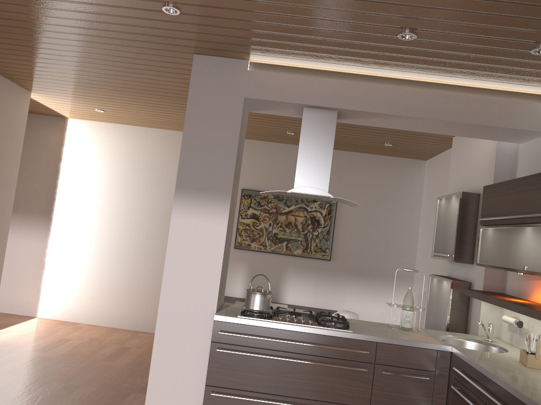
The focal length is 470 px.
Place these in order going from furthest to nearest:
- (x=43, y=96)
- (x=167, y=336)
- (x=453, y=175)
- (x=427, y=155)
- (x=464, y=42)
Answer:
(x=427, y=155), (x=43, y=96), (x=453, y=175), (x=167, y=336), (x=464, y=42)

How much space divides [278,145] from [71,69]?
2864 millimetres

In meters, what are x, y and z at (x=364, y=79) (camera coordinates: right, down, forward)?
(0.67, -0.88, 3.34)

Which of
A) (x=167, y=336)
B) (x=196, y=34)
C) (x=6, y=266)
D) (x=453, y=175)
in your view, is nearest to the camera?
(x=196, y=34)

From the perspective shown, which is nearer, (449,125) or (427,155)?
(449,125)

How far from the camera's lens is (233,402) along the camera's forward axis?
3107mm

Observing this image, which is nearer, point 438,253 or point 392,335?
point 392,335

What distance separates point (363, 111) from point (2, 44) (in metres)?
2.84

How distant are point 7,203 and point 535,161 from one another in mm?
4981

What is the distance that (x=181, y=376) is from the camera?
3205 millimetres

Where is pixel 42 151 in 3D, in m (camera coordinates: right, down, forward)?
(-3.10, -0.69, 6.35)

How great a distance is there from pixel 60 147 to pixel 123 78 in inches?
105

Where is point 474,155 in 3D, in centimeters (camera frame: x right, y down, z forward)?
(182, -42, 419)

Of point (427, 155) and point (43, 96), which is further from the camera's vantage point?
point (427, 155)

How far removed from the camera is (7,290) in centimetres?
623

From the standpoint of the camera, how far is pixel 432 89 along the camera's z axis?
3.32 meters

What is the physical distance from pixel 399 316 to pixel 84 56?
4732 mm

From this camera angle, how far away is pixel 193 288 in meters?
3.24

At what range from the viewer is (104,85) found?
4.49 m

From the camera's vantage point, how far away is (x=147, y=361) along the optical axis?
491 cm

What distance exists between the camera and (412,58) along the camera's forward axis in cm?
295

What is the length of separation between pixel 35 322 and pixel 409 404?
4824 mm

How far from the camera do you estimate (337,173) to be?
6217 millimetres
